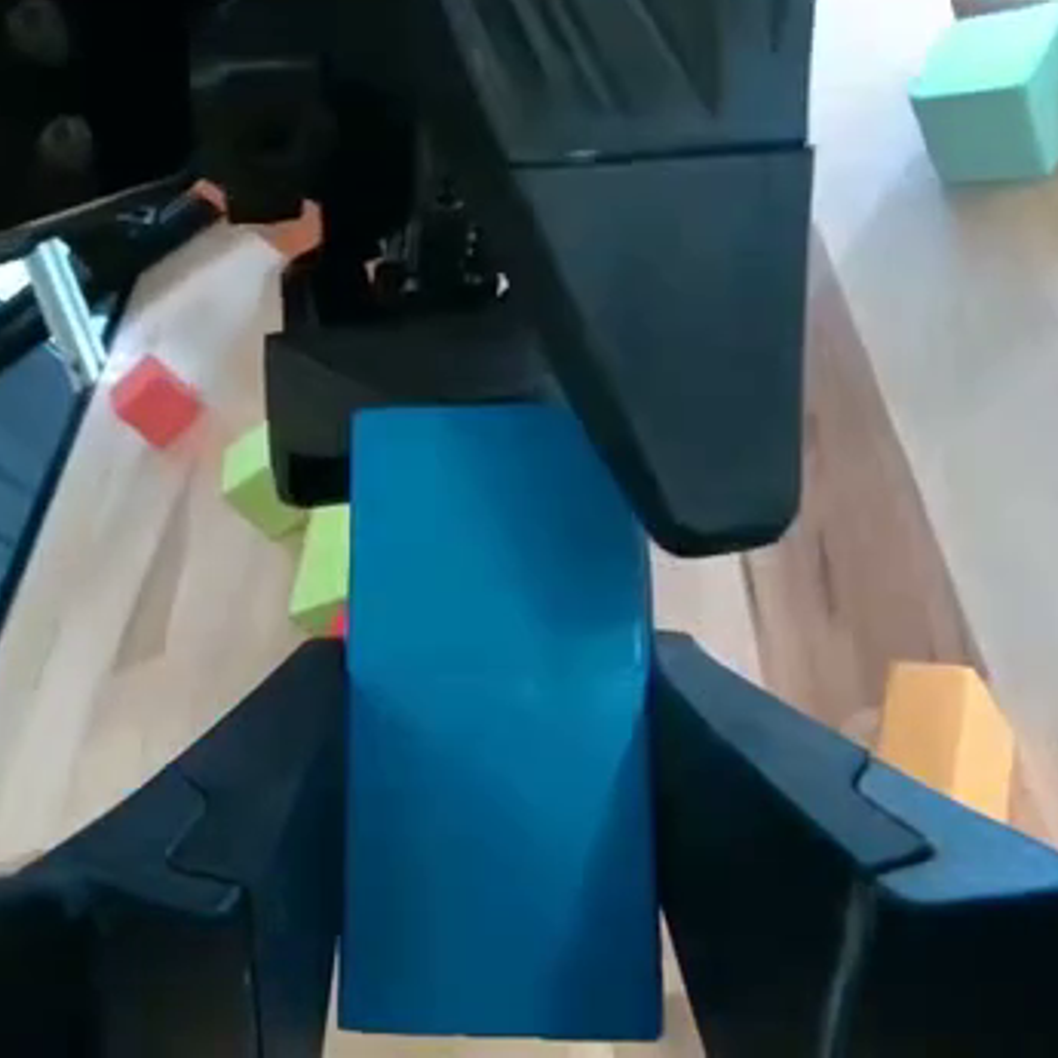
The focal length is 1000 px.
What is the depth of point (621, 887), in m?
0.09
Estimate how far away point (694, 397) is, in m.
0.08
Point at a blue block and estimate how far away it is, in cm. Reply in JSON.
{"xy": [498, 946], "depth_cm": 9.0}
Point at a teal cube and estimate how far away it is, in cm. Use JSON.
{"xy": [1004, 96], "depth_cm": 24.3}
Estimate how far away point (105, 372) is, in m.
0.61
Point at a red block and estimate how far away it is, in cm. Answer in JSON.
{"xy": [157, 403], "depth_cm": 48.0}
